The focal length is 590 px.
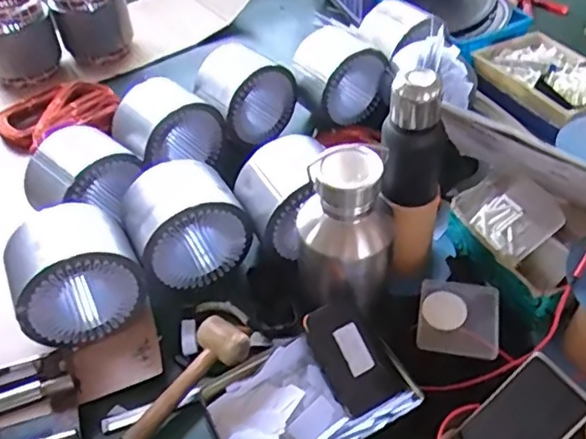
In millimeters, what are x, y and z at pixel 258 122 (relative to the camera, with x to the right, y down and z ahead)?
(-62, -173, 1053)

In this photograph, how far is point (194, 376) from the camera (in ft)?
2.343

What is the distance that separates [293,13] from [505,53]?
59.5cm

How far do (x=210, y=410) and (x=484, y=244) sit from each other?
41.2cm

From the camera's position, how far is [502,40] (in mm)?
1215

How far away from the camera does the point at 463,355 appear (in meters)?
0.712

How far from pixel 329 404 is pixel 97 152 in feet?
1.516

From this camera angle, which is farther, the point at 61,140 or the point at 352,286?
the point at 61,140

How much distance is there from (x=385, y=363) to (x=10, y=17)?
97.4 centimetres

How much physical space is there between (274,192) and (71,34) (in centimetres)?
72.2

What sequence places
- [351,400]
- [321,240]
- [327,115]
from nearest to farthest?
[351,400], [321,240], [327,115]

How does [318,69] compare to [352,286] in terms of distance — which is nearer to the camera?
[352,286]

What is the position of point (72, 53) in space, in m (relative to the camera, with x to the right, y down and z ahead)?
(-0.488, -0.367, 1.308)

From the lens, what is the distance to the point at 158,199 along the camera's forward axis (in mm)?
810

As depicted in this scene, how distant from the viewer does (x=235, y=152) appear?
1.047 m

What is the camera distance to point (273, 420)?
0.656 m

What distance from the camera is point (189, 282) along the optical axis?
81.8 cm

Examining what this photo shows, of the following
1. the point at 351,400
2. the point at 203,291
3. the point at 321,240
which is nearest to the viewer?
the point at 351,400

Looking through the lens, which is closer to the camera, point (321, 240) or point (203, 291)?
point (321, 240)

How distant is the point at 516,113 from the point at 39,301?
856 mm

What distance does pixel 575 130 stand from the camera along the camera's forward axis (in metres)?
0.855

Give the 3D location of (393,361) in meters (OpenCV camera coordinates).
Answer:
(0.117, 0.165, 0.688)

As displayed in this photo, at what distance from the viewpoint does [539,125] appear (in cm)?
104.0
